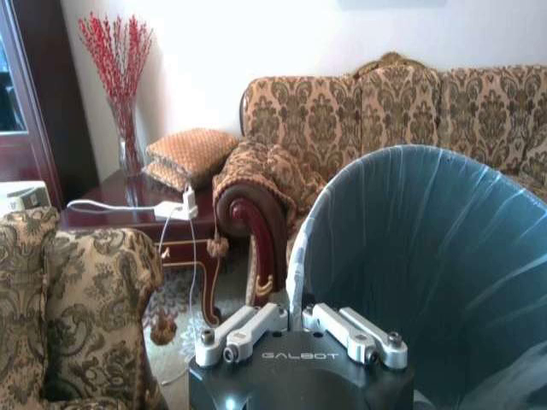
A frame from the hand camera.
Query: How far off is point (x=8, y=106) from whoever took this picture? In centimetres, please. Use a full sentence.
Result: Point (x=8, y=106) lies at roughly 157.3 cm from the camera.
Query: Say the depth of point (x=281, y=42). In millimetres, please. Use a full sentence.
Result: Point (x=281, y=42) is at a depth of 1927 mm.
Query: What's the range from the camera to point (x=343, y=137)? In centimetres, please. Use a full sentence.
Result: From the lens, point (x=343, y=137) is about 178.6 cm away.
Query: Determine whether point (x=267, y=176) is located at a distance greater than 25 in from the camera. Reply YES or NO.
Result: YES
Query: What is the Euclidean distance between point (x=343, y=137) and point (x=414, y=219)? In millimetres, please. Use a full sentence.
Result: The real-world distance between point (x=343, y=137) and point (x=414, y=219) is approximately 1586 mm.
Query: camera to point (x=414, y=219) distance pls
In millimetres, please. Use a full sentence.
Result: In this image, the depth of point (x=414, y=219) is roughly 265 mm.
